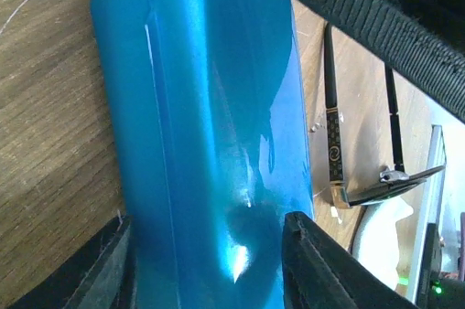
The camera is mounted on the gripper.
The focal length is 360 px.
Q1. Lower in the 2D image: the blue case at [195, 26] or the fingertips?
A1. the fingertips

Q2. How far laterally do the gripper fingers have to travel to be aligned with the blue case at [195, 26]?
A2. 0.3cm left

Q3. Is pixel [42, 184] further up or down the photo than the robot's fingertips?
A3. up

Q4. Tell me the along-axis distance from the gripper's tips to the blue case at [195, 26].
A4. 0.7cm

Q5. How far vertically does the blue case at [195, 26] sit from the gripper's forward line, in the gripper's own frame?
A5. 5.4cm up

